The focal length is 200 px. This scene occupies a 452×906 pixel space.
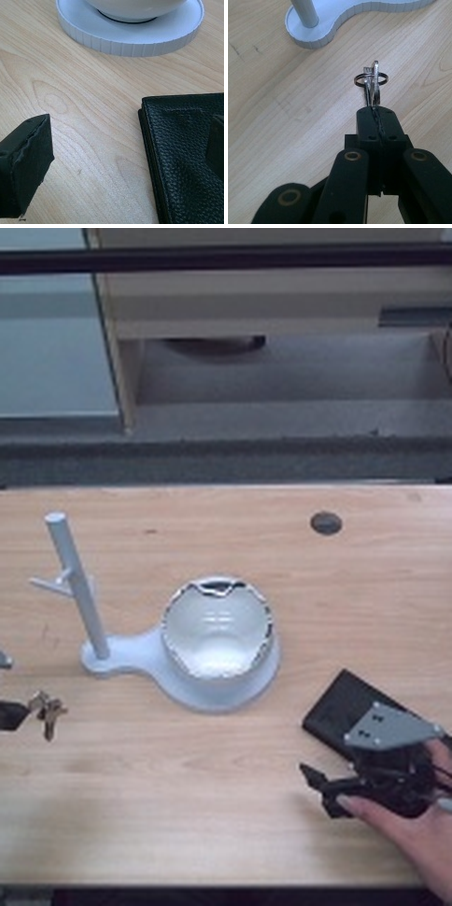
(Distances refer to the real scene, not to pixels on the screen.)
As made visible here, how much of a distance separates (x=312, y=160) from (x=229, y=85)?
132 mm

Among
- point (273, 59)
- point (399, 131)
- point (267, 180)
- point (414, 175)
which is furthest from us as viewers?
point (273, 59)

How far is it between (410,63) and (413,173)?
7.67 inches

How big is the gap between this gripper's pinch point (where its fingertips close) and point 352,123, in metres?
0.113

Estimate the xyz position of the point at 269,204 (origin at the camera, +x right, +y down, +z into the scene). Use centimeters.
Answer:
(-1.9, 2.5, 5.5)

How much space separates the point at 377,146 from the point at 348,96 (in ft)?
0.504

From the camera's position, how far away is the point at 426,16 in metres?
0.240

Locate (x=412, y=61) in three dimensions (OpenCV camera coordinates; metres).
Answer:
(0.085, -0.059, 0.232)

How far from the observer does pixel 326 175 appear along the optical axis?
0.716 feet

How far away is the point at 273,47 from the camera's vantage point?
0.819ft

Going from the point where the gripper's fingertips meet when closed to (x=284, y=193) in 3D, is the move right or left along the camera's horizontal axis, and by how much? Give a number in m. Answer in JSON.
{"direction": "left", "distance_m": 0.033}

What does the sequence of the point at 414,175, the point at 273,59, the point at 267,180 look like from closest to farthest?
the point at 414,175 → the point at 267,180 → the point at 273,59

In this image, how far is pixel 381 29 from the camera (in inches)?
9.51

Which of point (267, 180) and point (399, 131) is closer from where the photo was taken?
point (399, 131)

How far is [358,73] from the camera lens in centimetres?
23.5

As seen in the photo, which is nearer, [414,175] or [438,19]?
[414,175]

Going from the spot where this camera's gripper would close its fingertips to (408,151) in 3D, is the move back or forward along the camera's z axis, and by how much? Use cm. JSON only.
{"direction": "back", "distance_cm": 3.8}

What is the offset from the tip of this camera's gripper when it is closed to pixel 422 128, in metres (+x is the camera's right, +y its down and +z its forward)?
(0.074, 0.010, 0.105)

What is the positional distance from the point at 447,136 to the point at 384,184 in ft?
0.539

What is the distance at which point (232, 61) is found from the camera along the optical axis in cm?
25.1

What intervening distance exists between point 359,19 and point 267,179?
21.4cm

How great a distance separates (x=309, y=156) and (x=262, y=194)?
2.52 inches

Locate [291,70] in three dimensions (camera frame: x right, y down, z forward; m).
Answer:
(-0.056, -0.049, 0.242)

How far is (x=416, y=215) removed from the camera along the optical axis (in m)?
0.064

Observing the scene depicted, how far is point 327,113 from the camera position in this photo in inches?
9.05

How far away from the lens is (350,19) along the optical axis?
247 mm

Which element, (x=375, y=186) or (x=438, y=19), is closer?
(x=375, y=186)
